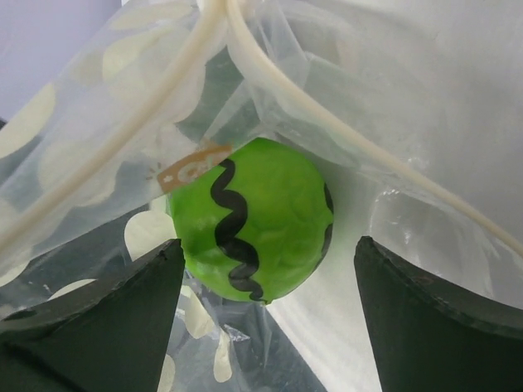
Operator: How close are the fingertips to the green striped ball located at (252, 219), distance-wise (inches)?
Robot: 0.6 in
